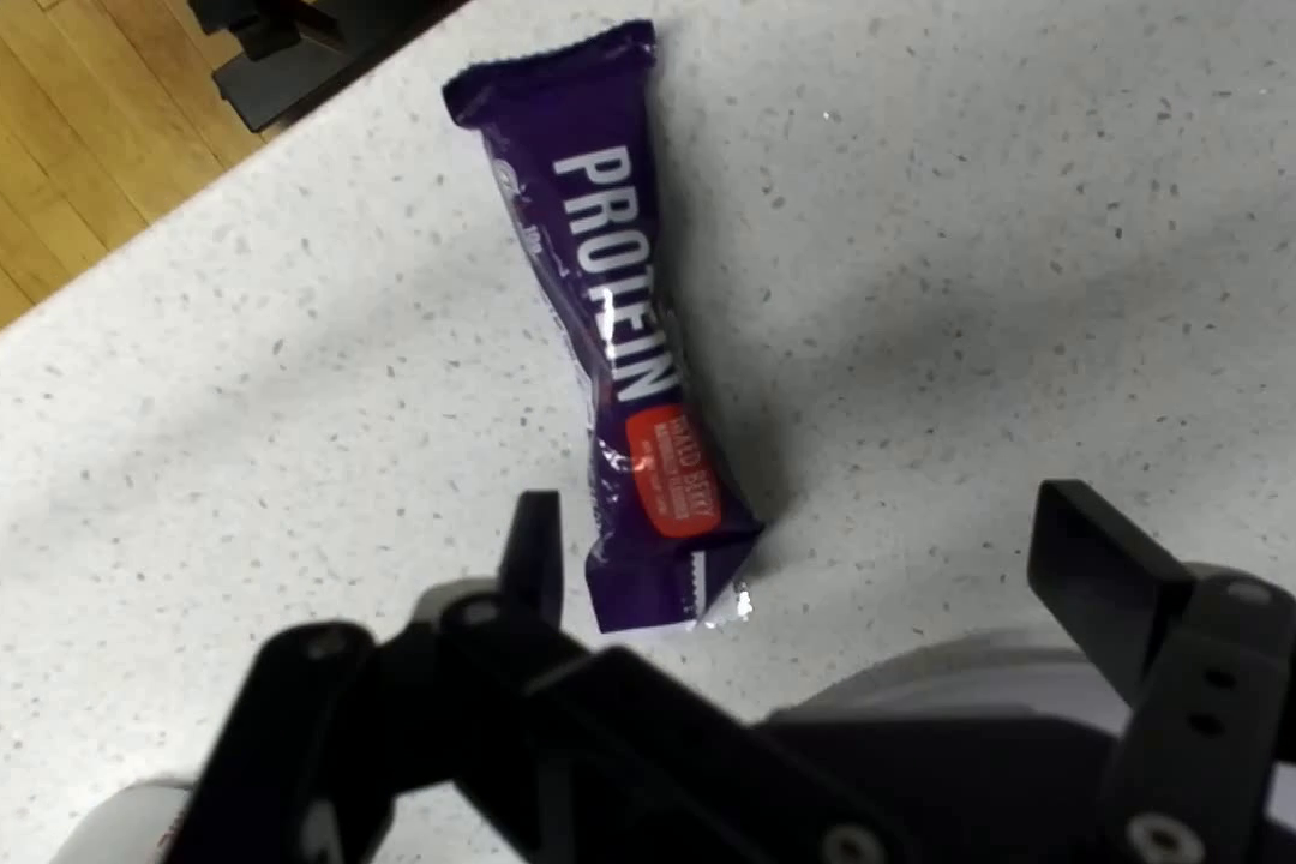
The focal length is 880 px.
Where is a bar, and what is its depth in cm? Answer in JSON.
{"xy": [606, 276], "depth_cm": 19.8}
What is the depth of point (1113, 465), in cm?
24.9
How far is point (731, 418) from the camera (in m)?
0.239
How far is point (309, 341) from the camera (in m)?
0.227
